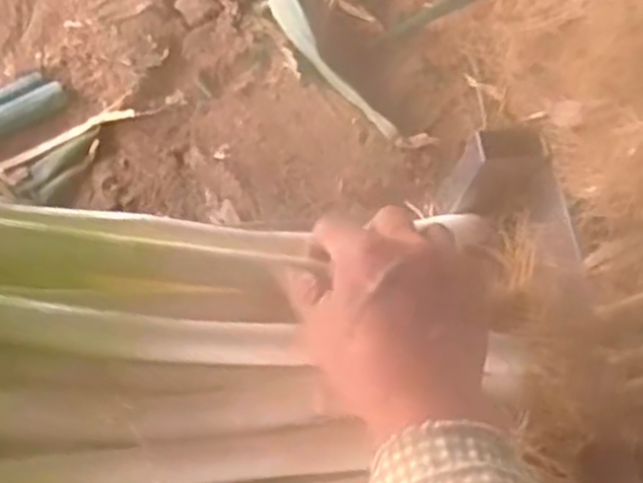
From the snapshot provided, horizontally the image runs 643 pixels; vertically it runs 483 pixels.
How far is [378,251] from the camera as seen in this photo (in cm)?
37.8

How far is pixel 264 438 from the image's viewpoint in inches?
15.70

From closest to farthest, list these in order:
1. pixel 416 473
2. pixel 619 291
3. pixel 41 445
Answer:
pixel 416 473 < pixel 41 445 < pixel 619 291

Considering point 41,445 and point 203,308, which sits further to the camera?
point 203,308

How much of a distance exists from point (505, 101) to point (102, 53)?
1.570 feet

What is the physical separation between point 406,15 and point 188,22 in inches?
10.82

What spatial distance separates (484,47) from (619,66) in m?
0.204

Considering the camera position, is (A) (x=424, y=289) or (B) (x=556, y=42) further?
(B) (x=556, y=42)

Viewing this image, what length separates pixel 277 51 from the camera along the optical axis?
93.9 centimetres

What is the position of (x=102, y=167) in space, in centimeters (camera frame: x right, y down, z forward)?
(-24.2, -8.1, 82.1)

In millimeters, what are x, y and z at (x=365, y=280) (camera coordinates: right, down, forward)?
(21, 19, 367)

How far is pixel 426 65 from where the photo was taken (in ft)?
3.089

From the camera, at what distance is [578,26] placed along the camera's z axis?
82.1cm

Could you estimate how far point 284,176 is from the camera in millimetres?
841

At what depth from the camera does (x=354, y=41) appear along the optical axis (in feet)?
3.121

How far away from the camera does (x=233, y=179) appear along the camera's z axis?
82.9cm

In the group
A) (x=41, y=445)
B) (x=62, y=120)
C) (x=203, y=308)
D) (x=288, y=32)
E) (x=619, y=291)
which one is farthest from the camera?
(x=288, y=32)

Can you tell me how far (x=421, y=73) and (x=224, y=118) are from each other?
0.247 metres

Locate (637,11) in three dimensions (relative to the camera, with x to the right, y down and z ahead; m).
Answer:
(0.301, -0.219, 0.755)

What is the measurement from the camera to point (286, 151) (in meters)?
0.860

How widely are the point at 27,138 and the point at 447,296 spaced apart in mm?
603

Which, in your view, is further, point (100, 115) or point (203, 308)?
point (100, 115)

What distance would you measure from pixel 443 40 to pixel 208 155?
0.336m
